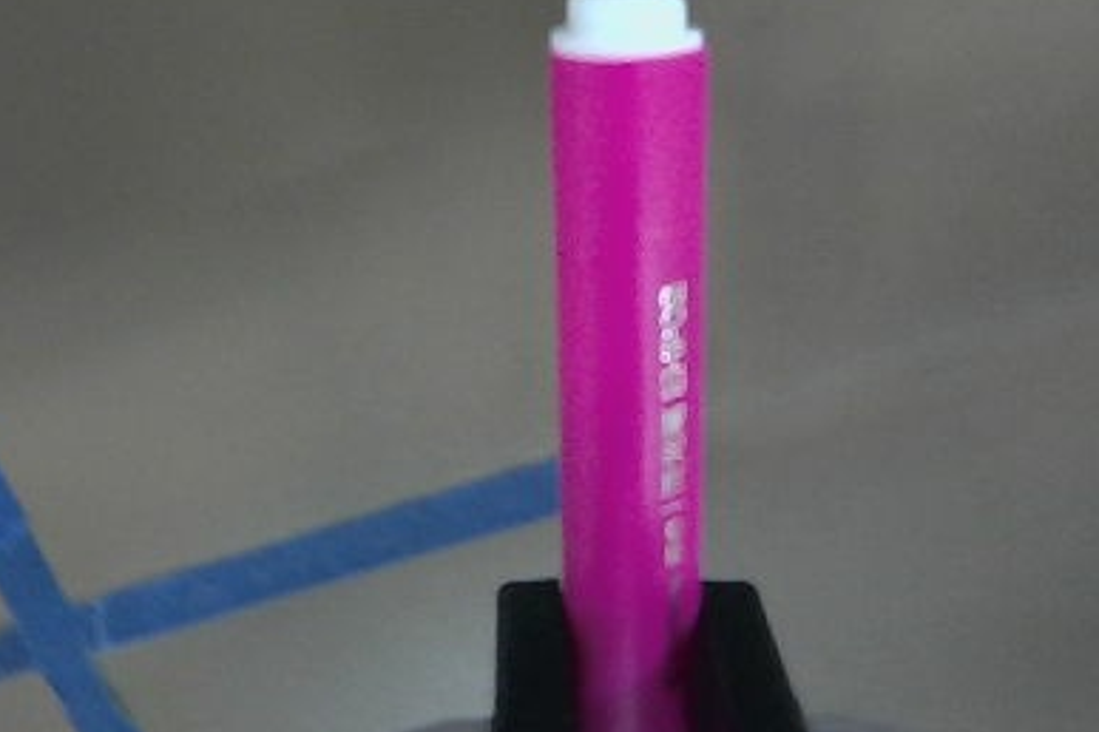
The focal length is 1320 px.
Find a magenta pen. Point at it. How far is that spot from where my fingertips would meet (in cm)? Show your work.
Where the fingertips would meet: pixel (626, 664), depth: about 16.0 cm
Magenta pen: pixel (626, 58), depth: about 12.9 cm
Forward = object depth - fingertip depth = 12.9 - 16.0 = -3.1 cm
Right of the fingertips: about -0.2 cm
Down from the fingertips: about -7.1 cm
Total distance = sqrt(forward^2 + right^2 + down^2) = sqrt((-3.1)^2 + (-0.2)^2 + (-7.1)^2) = 7.7 cm
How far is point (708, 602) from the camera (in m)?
0.149
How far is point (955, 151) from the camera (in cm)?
18.6
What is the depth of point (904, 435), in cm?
20.1
